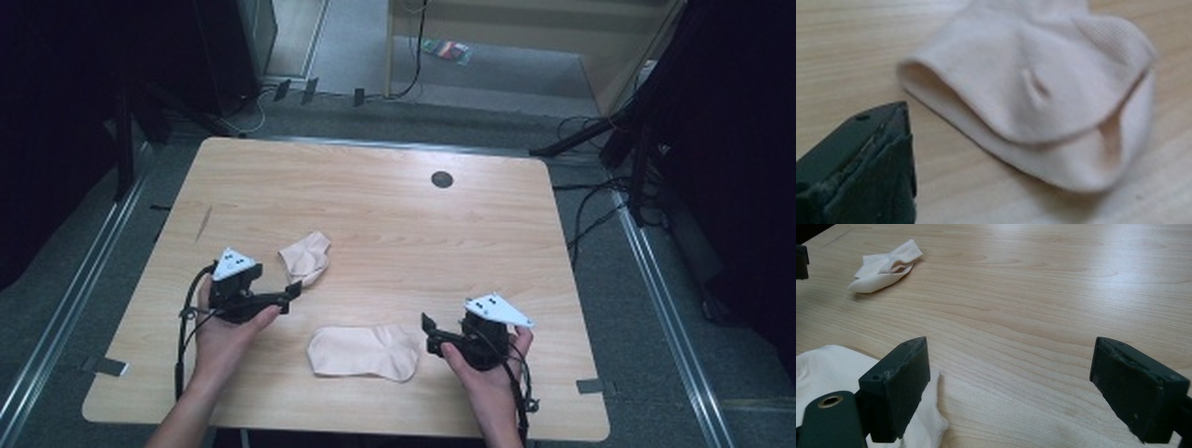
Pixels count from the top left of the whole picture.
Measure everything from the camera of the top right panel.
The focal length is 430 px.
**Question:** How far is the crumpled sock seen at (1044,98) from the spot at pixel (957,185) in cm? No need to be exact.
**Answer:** Around 4cm, point to point.

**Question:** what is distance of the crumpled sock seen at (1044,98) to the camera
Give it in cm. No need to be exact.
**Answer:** Maybe 15cm.

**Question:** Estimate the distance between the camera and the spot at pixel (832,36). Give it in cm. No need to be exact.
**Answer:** 18cm, roughly.

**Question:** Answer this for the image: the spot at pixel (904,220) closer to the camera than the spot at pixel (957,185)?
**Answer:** yes

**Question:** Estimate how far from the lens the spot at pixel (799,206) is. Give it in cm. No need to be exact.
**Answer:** Roughly 6cm.

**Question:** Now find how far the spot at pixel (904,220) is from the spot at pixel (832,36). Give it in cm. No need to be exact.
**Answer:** Straight line: 12cm.

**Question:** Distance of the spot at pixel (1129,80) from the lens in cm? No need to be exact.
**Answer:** I'd say 15cm.

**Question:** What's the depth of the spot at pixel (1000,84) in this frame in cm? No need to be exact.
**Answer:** Close to 16cm.

